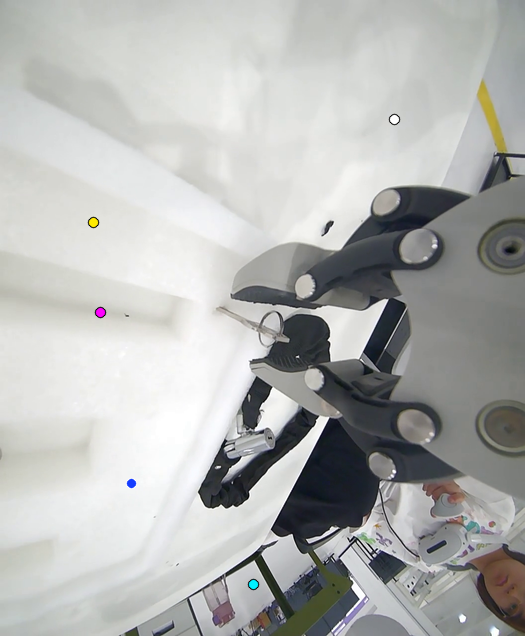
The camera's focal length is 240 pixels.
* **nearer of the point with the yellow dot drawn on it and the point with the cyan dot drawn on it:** The point with the yellow dot drawn on it
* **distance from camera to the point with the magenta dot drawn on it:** 10.4 centimeters
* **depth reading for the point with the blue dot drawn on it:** 15.1 centimeters
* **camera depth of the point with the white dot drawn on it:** 19.0 centimeters
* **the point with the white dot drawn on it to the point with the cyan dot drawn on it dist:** 416.3 centimeters
